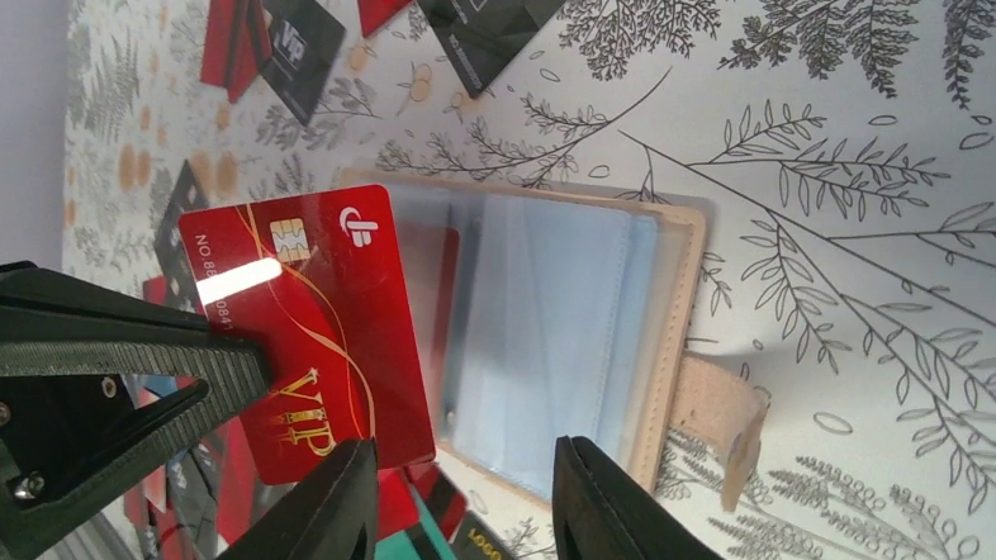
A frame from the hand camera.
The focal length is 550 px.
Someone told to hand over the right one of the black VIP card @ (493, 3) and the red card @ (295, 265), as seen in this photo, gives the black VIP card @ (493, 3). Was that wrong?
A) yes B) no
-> B)
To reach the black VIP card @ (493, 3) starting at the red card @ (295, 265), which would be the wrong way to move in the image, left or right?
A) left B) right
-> A)
